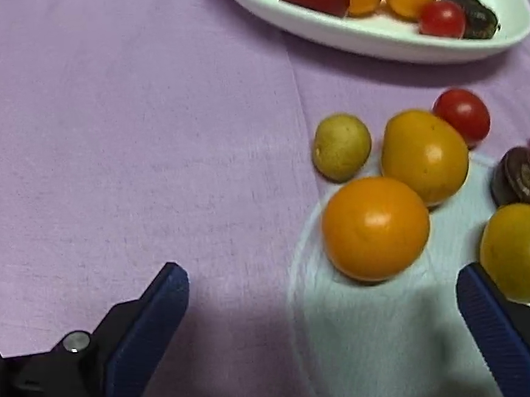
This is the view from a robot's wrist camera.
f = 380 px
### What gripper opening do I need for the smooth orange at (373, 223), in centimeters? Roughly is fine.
4 cm

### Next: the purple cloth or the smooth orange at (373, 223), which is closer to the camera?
the smooth orange

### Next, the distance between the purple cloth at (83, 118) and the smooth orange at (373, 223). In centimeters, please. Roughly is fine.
15 cm

